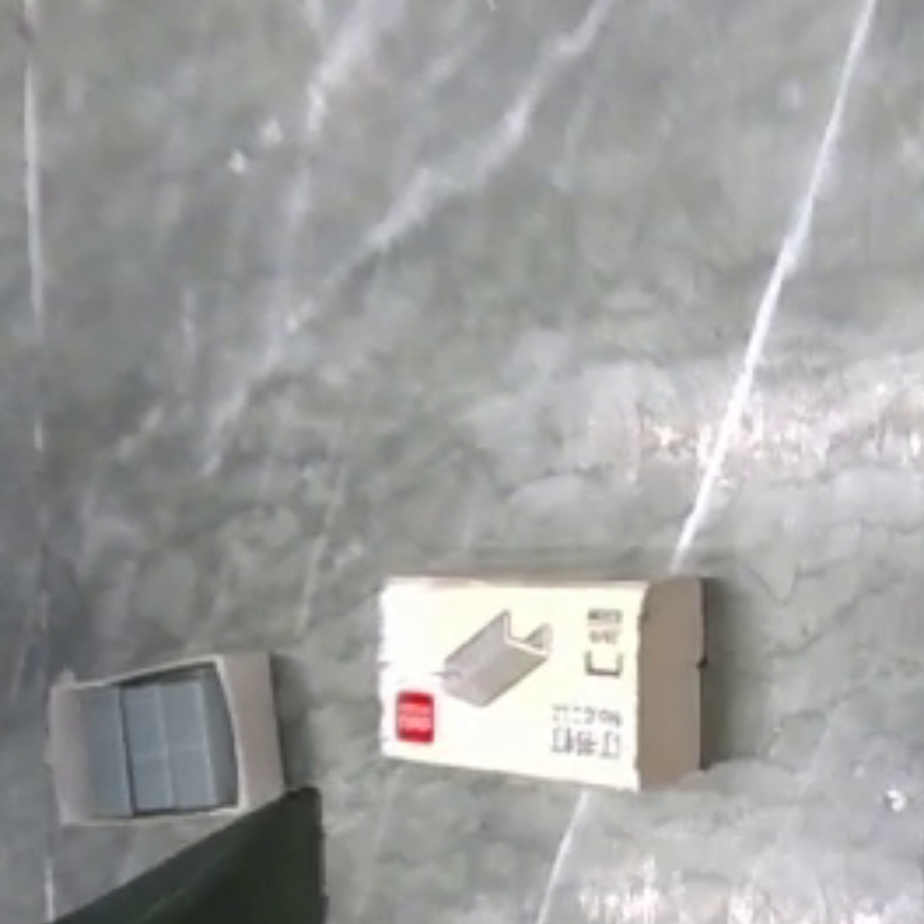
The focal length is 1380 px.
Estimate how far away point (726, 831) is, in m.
0.217
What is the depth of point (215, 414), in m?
0.277
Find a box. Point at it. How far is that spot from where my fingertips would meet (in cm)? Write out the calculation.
Where the fingertips would meet: at (619, 835), depth ≈ 14.9 cm
Box: at (561, 680), depth ≈ 21.1 cm
Ahead = object depth - fingertip depth = 21.1 - 14.9 = 6.2 cm
Right of the fingertips ≈ -1.1 cm
Down from the fingertips ≈ -1.6 cm
Straight-line distance = √(ahead² + right² + down²) = √(6.2² + (-1.1)² + (-1.6)²) = 6.5 cm
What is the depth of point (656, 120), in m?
0.216
